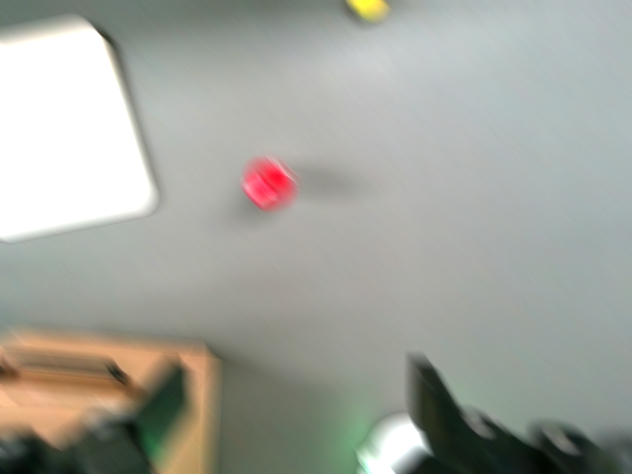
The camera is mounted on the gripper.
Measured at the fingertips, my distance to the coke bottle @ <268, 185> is 29.6cm.
